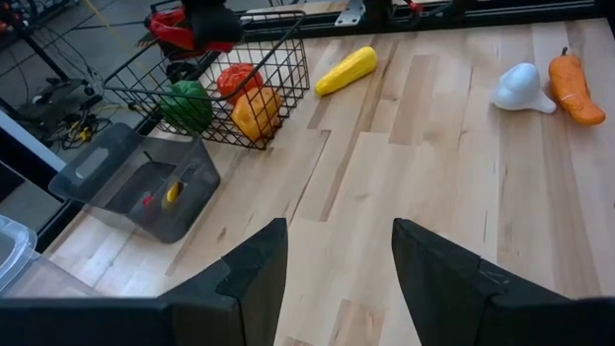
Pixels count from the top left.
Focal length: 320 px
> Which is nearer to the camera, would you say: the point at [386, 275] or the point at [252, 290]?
the point at [252, 290]
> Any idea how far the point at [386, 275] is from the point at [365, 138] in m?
0.202 m
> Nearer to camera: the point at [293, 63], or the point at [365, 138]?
the point at [365, 138]
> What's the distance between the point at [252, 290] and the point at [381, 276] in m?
0.279 m
